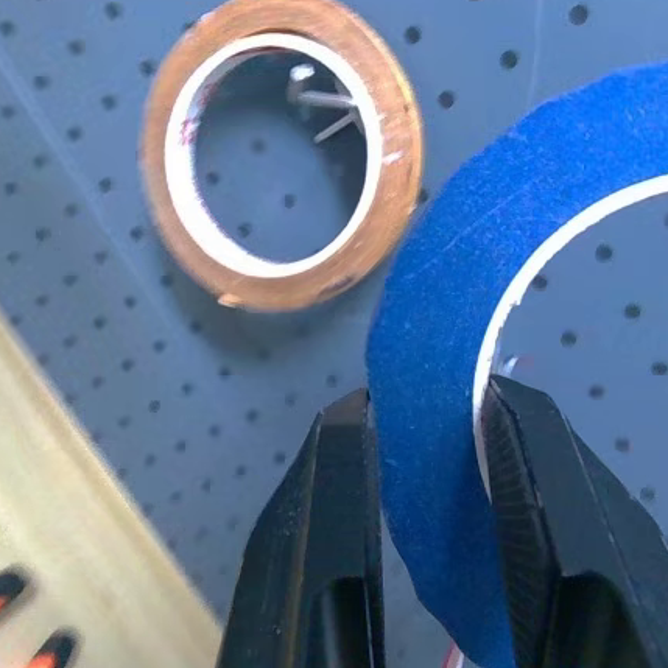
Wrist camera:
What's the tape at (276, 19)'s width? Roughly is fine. approx. 11 centimeters
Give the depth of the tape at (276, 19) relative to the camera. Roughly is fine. approx. 19 centimeters
